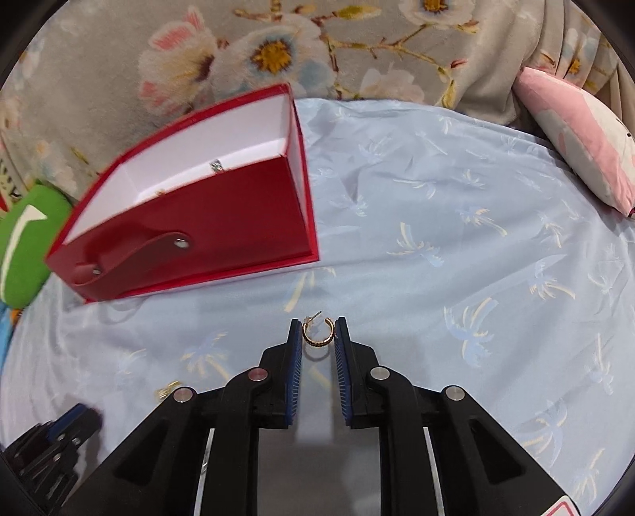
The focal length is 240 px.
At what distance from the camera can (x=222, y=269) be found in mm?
195

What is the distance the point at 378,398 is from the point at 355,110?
1.325 feet

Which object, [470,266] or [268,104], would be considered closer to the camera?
[470,266]

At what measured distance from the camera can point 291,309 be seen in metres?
0.17

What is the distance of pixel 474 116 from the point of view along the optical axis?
0.35 m

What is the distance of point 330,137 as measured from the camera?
0.31m

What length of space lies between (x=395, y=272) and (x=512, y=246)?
0.386ft

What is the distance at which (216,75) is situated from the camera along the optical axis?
305 mm

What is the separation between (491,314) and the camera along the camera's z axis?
0.13 m

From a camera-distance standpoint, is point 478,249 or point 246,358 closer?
point 246,358

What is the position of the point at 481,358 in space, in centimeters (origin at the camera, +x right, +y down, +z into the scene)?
(9.7, 5.5, 11.7)

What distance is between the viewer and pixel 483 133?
0.30 m

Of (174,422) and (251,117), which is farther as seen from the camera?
(251,117)

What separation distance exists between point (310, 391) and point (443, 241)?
15.3 centimetres

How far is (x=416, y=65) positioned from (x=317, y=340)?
481mm

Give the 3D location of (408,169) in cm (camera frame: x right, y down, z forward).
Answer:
(10.5, -11.4, 25.9)

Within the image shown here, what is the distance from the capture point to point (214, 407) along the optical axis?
6.3 cm

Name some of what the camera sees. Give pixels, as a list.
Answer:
- pink pillow (584, 139)
